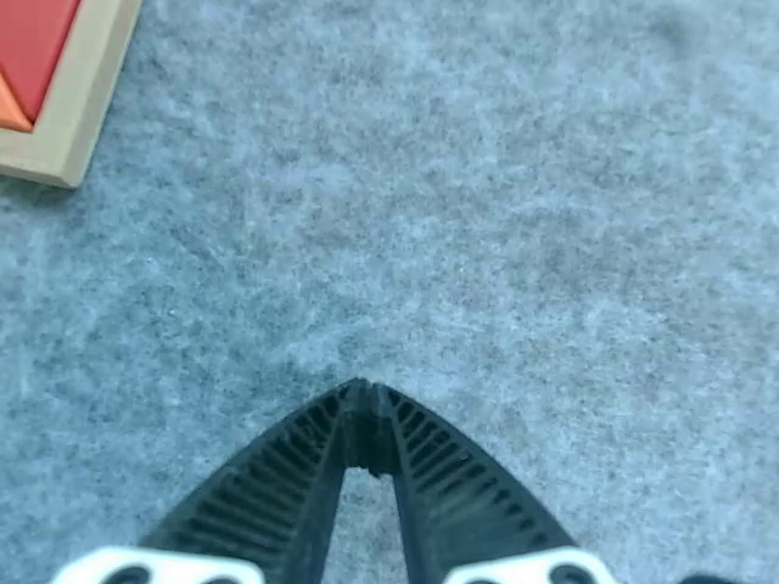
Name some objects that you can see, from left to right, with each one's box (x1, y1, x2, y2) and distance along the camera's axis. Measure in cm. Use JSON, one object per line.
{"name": "red block", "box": [0, 0, 79, 122], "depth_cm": 13.8}
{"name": "orange block", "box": [0, 72, 33, 133], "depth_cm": 13.4}
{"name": "wooden puzzle tray", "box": [0, 0, 141, 187], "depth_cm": 13.8}

